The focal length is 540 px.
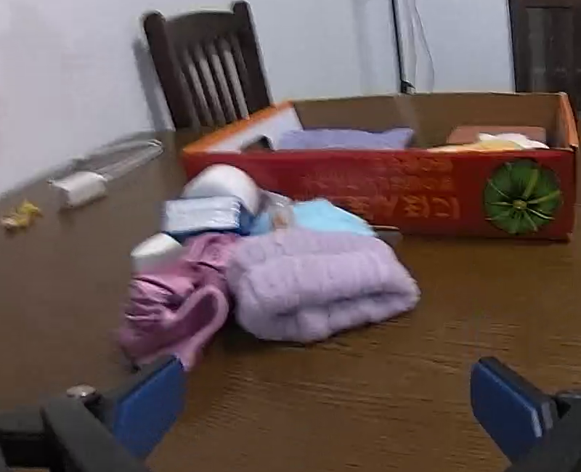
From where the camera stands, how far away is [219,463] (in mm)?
228

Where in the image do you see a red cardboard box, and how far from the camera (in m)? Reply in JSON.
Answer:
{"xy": [416, 192], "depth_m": 0.383}

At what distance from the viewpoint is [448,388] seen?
0.246 metres

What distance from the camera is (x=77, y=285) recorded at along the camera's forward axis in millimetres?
427

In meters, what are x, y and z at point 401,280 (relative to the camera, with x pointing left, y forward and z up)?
(-0.063, 0.304, -0.026)

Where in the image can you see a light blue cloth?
[328, 217]

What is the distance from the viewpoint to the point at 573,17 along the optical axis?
110.5 cm

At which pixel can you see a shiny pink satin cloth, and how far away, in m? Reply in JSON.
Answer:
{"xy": [168, 316], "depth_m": 0.288}

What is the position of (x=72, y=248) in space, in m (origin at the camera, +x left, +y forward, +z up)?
(0.216, 0.506, -0.012)

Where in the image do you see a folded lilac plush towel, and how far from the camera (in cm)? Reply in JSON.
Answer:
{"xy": [320, 286], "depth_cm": 29.2}

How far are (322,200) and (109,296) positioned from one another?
18.2cm

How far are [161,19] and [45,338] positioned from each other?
31.34 inches

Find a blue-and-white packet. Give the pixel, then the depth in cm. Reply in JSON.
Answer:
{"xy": [202, 213], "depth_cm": 36.4}

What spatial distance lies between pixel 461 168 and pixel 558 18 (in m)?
1.055

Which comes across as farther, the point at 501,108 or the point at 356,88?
the point at 356,88

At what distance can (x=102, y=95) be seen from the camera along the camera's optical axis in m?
0.968

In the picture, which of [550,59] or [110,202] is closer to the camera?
[110,202]

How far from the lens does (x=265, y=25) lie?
1449 mm

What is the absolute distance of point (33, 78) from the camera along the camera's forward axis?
32.24 inches

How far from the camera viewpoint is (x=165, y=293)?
29.0 centimetres

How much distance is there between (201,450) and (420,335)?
0.134m

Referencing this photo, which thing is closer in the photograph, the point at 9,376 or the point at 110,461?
the point at 110,461
